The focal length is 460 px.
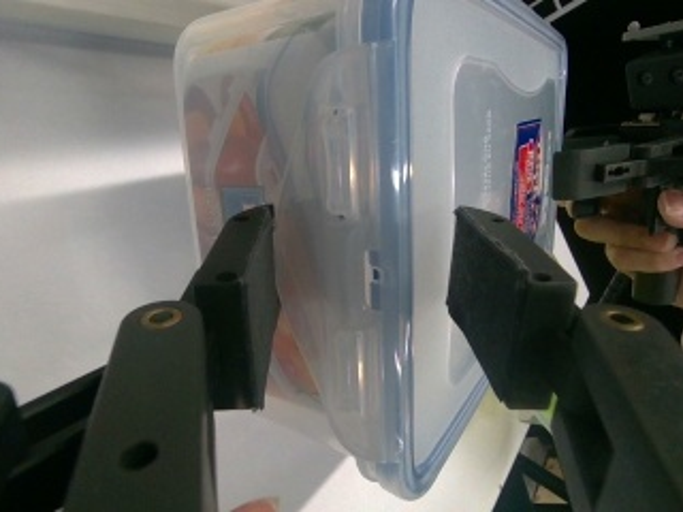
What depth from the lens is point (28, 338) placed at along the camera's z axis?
128 millimetres

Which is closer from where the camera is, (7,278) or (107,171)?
(7,278)

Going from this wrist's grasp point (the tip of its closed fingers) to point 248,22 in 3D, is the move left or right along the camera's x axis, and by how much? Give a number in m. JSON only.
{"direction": "left", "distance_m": 0.028}

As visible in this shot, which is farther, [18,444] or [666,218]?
[666,218]

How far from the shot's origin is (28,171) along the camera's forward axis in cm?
14.1

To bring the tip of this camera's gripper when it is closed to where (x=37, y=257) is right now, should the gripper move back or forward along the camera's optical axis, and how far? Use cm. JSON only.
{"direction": "forward", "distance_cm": 2.8}

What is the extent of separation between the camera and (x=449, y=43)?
0.392 feet

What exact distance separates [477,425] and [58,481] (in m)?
0.28

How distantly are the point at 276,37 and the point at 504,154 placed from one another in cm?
11.0

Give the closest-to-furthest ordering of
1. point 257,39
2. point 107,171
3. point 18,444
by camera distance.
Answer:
1. point 18,444
2. point 257,39
3. point 107,171

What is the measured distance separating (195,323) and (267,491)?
123mm

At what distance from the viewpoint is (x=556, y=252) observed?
0.57 m

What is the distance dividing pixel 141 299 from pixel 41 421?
9.4cm

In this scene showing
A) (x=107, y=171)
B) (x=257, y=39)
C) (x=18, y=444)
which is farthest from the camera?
(x=107, y=171)

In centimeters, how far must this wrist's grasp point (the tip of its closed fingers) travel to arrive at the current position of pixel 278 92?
4.1

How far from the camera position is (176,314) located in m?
0.08

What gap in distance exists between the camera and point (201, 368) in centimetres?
6.5

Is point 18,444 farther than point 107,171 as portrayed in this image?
No

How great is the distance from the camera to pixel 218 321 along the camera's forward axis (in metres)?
0.08

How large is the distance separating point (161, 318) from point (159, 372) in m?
0.01

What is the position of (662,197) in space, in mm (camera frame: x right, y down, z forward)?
(174, -32, 251)

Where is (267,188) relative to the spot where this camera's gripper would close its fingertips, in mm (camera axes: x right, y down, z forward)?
(-23, -14, 18)

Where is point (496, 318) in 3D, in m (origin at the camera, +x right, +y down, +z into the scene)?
(0.030, 0.012, 0.090)

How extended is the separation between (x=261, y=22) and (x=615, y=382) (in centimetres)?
11.2

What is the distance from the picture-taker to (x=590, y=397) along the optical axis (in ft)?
0.23

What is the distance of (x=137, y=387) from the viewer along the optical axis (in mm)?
60

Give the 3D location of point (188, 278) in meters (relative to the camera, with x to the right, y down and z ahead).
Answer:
(-0.057, 0.008, 0.173)
